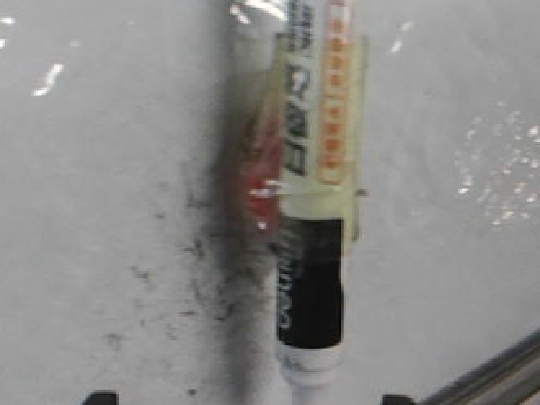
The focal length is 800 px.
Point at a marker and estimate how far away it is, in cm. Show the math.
Location: (323, 51)
Opposite edges: (283, 162), (355, 164)
Size in pixels = √((355 - 283)² + (164 - 162)²) = 72 px
True size ≈ 1.4 cm
Distance from the camera = focal length · true size / size in pixels = 800 · 1.4 / 72 = 15.6 cm
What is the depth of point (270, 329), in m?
0.196
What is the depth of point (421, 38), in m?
0.206
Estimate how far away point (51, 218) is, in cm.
15.1
